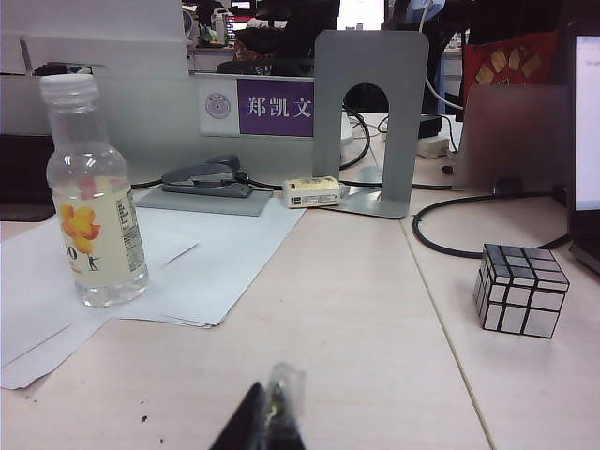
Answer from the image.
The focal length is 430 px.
how far ahead of the gripper tips is the cube along its axis
Reply in plain English. Answer: Estimated 8 inches.
Tell me the sideways offset of the bottle at (x=86, y=172) relative to the end effector. Reply in plain English. Answer: 7 inches to the left or so.
Compute the lateral displacement of the cube from the center of the fingertips. Reply in plain English. Answer: Probably 7 inches to the right.
Along the gripper's forward direction, how far do the fingertips have left to the bottle at (x=86, y=172)? Reply in plain English. Answer: It's 10 inches.
